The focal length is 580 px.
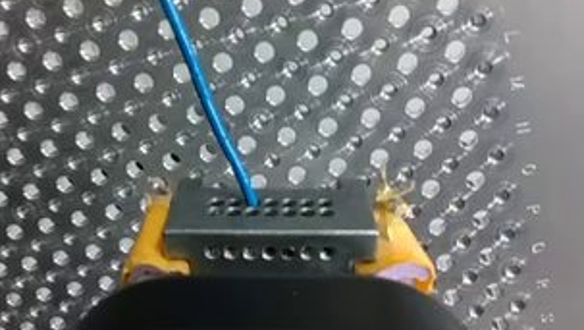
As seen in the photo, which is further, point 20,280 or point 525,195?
point 20,280

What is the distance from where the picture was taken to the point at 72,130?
0.934 feet

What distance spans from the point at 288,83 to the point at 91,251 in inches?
5.72

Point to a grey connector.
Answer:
[266, 224]

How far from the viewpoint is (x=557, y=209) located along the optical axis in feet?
0.89

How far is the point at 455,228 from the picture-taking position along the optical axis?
11.01 inches

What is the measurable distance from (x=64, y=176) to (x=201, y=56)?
0.326 feet

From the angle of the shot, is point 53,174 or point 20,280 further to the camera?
point 20,280

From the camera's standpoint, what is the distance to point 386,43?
25.4 cm

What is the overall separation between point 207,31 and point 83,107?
7.4 cm

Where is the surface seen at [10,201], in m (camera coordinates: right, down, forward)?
(-0.151, 0.020, 0.304)

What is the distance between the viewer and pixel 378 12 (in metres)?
0.25

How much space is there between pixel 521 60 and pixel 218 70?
13.1cm

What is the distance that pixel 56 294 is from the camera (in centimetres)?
32.3

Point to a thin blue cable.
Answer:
[199,89]

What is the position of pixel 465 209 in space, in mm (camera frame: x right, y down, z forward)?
(82, 21, 275)

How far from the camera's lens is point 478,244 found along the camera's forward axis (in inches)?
11.07

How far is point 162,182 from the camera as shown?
29.1 cm

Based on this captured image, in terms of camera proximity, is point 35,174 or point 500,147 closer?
point 500,147
